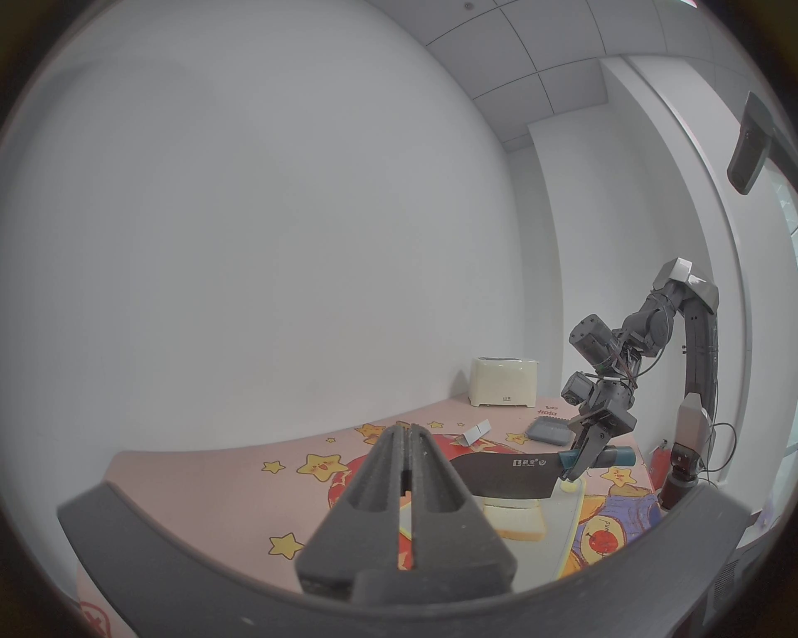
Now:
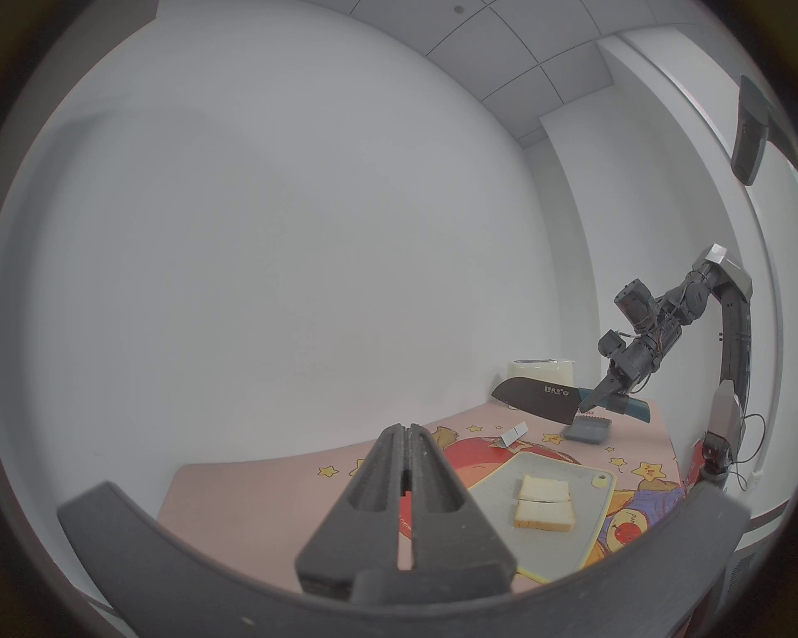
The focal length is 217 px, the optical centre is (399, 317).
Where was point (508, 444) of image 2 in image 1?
[470, 442]
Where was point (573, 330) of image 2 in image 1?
[537, 333]
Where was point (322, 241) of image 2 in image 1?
[285, 210]
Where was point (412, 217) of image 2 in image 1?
[386, 198]
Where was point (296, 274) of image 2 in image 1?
[252, 244]
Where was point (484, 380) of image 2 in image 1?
[446, 376]
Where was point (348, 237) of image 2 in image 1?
[314, 210]
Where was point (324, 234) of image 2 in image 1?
[289, 203]
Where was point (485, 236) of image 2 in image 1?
[459, 230]
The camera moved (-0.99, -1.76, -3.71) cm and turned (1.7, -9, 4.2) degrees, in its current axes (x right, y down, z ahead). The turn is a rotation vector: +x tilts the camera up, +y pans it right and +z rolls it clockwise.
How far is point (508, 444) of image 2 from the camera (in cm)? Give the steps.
Match in image 1: (470, 442)
Lens distortion: too large to triangulate
Depth ≈ 40.1 cm
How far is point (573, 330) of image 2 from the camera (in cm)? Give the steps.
Match in image 1: (537, 333)
Lens distortion: too large to triangulate
Depth ≈ 130.8 cm
